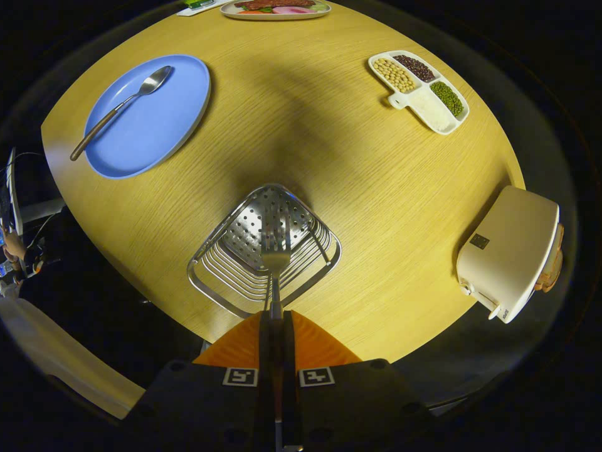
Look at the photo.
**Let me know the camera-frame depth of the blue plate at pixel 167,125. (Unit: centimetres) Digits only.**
17.5

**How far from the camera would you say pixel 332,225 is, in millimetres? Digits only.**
231

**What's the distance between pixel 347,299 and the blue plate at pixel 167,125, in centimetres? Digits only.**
34.4

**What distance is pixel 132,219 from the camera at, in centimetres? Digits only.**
19.6

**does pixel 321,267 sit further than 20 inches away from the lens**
no

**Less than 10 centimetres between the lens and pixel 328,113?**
no

